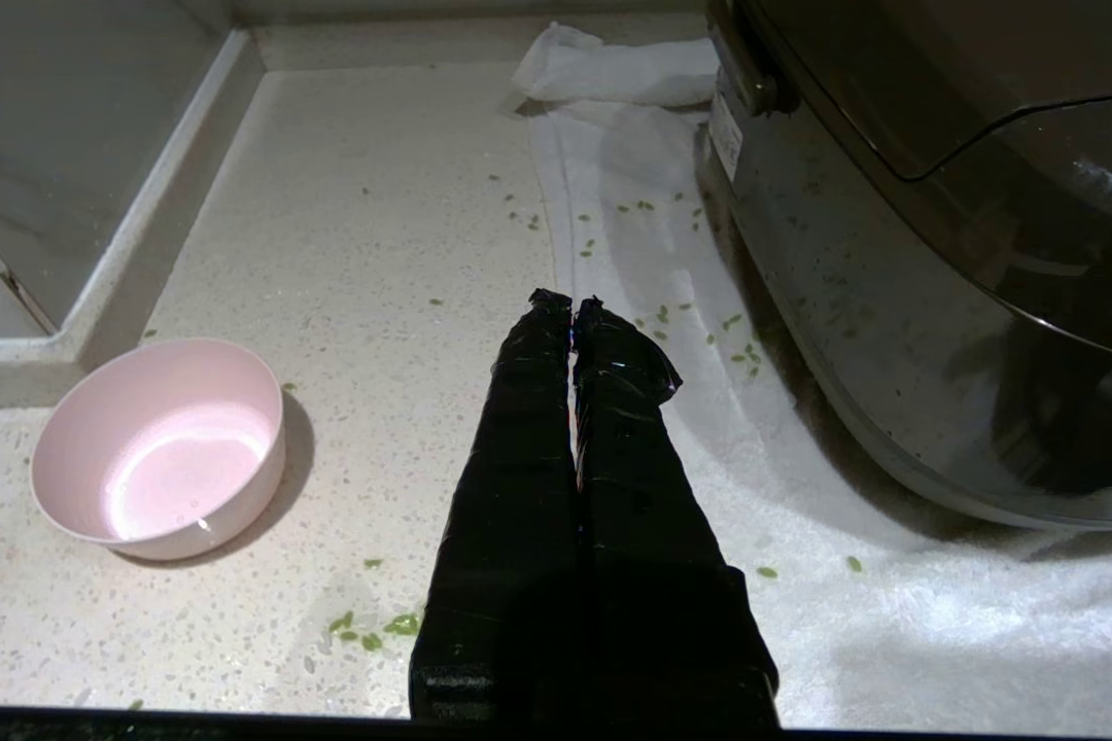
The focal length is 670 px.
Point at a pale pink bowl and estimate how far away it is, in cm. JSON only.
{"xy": [157, 459], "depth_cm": 33.9}
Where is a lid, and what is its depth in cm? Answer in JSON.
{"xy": [931, 68], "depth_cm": 23.7}
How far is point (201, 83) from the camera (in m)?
0.480
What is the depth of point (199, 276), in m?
0.407
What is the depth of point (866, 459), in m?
0.329
